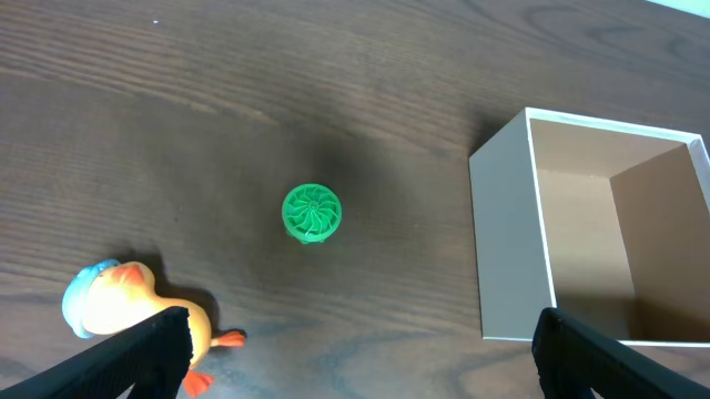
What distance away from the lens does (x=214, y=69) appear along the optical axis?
14.54 inches

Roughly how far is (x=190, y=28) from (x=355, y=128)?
0.675 feet

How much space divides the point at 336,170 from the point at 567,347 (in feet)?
0.957

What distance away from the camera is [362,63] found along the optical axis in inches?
16.13

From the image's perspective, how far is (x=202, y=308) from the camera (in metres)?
0.294

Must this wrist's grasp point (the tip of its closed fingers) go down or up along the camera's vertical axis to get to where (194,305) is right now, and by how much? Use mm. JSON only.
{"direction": "down", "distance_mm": 47}

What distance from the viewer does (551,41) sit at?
0.487 m

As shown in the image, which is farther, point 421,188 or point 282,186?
point 421,188

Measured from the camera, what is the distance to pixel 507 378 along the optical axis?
0.326 m

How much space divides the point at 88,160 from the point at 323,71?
24.0 cm

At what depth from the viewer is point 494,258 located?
1.068ft

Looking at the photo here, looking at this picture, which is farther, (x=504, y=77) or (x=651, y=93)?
(x=651, y=93)

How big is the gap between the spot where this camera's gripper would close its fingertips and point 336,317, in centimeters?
22.9

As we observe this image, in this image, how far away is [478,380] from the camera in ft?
1.051

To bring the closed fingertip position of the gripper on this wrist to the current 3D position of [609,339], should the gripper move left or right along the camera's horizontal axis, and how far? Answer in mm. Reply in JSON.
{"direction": "right", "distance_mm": 53}

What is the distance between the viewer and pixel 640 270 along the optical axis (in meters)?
0.375

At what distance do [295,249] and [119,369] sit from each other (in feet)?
0.838

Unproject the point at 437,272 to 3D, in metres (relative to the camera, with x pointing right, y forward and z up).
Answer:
(0.076, 0.346, -0.069)

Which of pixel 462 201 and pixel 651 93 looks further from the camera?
pixel 651 93

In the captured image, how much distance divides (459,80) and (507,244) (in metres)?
0.221

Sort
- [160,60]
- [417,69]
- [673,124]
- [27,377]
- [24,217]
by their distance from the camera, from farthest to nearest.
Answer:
[673,124], [417,69], [160,60], [24,217], [27,377]

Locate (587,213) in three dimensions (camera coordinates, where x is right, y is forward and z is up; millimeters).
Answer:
(258, 402, -15)

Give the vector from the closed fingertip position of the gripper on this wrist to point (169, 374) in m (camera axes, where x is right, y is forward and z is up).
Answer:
(-0.045, -0.008, -0.009)

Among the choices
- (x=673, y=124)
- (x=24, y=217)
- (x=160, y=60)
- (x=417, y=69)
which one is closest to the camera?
(x=24, y=217)

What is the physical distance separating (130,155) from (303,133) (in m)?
0.158

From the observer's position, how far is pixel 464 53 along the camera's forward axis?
1.465 feet

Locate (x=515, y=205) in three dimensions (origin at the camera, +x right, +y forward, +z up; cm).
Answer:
(13.1, 29.9, -0.5)
